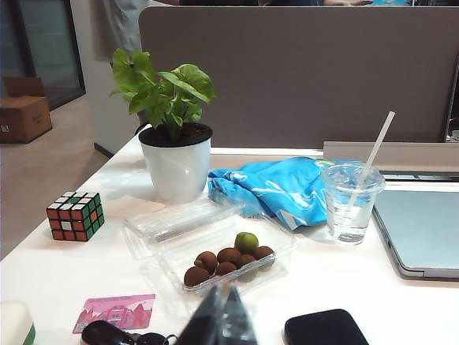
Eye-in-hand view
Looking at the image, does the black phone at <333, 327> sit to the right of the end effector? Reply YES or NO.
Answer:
YES
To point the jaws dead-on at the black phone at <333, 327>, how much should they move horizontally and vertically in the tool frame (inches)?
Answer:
right by 3.6 in, down by 11.2 in
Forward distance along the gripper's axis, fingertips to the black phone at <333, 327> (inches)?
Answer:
7.8 in
